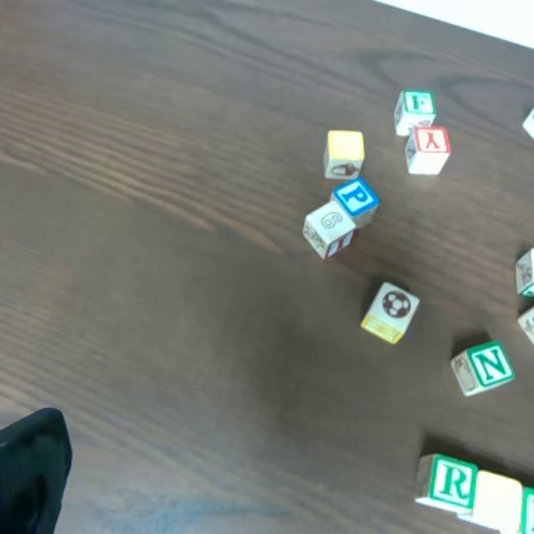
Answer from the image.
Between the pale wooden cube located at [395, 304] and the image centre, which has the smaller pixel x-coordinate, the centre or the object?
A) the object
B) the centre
B
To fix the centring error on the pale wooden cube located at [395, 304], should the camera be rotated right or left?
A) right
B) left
A
